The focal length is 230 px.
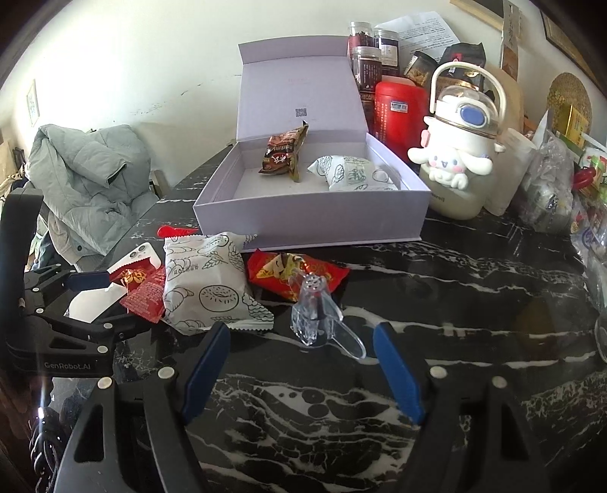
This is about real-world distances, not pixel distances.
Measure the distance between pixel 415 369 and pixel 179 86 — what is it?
878 mm

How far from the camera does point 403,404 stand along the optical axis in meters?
0.07

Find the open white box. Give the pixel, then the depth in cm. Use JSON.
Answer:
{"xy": [311, 220], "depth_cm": 20.6}

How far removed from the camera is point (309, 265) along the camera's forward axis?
6.77 inches

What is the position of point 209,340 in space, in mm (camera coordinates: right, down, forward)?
(-40, 34, 93)

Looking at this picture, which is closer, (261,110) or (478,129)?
(478,129)

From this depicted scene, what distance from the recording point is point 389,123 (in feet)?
1.10

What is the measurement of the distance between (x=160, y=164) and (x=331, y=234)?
0.88 meters

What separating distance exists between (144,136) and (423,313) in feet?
3.35

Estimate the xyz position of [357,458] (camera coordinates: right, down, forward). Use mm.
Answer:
(33, 114, 98)

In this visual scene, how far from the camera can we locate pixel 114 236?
0.55 meters

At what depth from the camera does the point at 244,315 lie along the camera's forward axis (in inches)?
6.09

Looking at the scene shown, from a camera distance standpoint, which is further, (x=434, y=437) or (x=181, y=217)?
(x=181, y=217)

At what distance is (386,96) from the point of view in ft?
1.00

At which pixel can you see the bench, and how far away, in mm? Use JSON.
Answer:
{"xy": [455, 288], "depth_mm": 177}

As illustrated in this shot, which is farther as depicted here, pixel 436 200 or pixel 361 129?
pixel 361 129

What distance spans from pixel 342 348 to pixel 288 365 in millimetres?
38

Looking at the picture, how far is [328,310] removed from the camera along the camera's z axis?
12.6 centimetres

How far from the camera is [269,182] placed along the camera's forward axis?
0.33 meters
